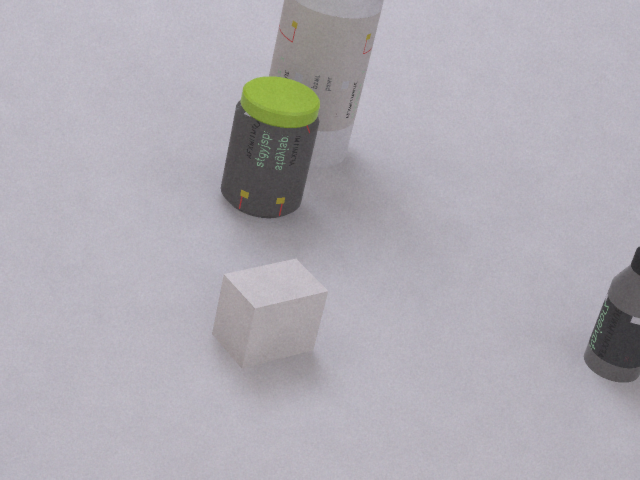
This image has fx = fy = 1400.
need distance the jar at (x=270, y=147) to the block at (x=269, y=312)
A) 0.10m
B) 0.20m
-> B)
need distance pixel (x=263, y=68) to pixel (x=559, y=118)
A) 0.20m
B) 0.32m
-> B)
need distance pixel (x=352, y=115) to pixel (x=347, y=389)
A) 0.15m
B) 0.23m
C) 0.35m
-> C)
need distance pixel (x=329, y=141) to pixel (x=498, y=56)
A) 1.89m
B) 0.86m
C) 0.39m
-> C)
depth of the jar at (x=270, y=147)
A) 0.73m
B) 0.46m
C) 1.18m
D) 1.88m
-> C)
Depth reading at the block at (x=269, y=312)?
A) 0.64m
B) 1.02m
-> B)
